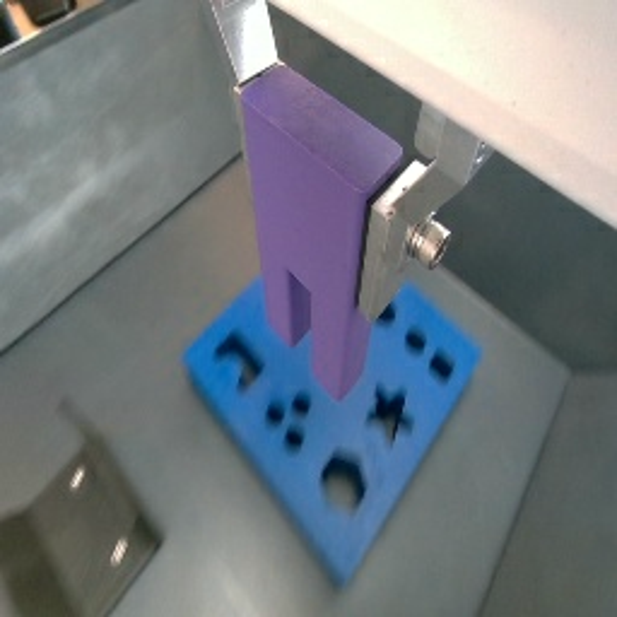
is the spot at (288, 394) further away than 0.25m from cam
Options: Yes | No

Yes

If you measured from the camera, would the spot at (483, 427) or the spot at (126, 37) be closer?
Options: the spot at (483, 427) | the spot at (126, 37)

the spot at (483, 427)

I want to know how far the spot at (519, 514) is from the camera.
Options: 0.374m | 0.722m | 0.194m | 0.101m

0.374m

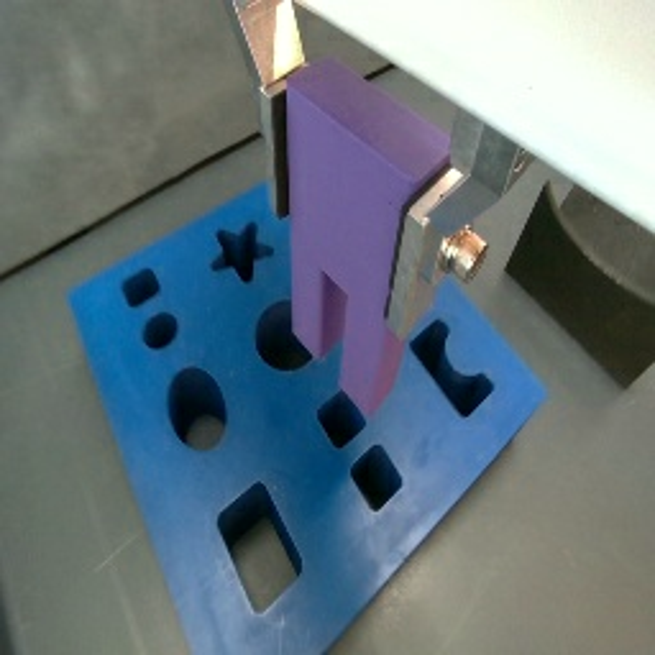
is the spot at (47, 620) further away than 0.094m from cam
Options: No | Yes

Yes

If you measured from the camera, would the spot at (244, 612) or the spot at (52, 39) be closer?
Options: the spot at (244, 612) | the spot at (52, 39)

the spot at (244, 612)

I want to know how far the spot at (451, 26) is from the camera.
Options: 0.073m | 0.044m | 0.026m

0.073m

